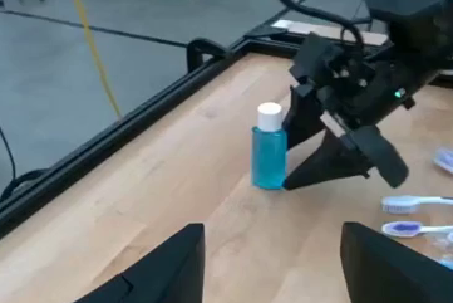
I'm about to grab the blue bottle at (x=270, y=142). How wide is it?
around 1.3 in
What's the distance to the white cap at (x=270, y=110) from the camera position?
around 14.8 in
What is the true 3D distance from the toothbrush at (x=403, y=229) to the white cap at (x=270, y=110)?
around 6.2 in
